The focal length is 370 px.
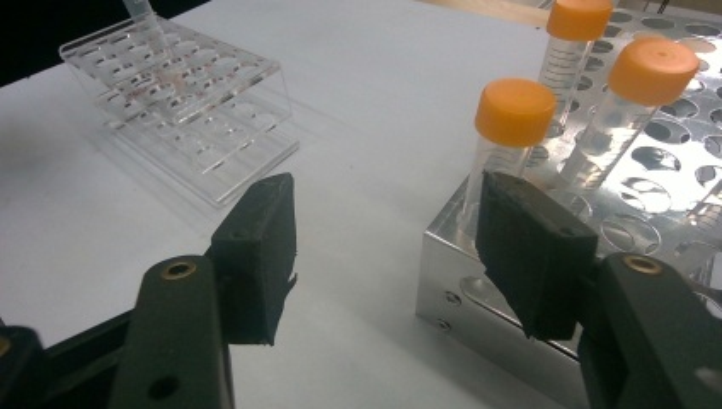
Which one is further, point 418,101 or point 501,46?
point 501,46

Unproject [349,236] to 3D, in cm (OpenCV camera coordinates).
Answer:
(-0.7, 2.0, 23.4)

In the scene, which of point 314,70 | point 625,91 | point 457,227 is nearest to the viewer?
point 625,91

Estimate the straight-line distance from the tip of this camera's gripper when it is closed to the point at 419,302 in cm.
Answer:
8.6

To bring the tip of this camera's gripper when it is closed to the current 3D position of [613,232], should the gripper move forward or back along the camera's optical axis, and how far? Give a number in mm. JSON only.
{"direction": "forward", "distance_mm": 22}

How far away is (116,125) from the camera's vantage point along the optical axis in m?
0.32

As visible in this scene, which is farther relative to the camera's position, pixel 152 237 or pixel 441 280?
pixel 152 237

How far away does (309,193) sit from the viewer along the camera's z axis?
0.26 m

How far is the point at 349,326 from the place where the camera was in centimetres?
19.5

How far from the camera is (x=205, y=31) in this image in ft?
1.47

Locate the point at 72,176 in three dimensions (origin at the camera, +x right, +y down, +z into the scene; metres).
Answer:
(-0.226, -0.022, 0.288)

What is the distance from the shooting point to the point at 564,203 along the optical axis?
0.476 feet

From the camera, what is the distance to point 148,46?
0.27 metres

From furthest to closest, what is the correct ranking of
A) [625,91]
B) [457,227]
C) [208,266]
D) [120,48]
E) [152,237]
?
[120,48] → [152,237] → [457,227] → [625,91] → [208,266]

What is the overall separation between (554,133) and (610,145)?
1.64 inches

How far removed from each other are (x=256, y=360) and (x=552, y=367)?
0.14 m

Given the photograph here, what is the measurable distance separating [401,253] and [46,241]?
0.776 feet

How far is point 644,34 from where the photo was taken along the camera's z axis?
0.23 meters

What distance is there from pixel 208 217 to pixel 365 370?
146mm

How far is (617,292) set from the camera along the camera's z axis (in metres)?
0.07

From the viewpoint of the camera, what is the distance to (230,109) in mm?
274

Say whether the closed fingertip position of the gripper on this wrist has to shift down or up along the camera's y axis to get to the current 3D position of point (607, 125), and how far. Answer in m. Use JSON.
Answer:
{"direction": "up", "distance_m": 0.034}

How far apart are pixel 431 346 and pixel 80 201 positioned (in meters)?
0.26

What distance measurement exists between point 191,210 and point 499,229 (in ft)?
0.74

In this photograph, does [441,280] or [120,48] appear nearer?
[441,280]

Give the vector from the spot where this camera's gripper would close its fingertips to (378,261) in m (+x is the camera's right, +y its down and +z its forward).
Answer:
(0.002, 0.027, 0.108)

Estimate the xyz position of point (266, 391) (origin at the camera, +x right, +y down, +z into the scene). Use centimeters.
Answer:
(-4.5, 9.0, 17.7)
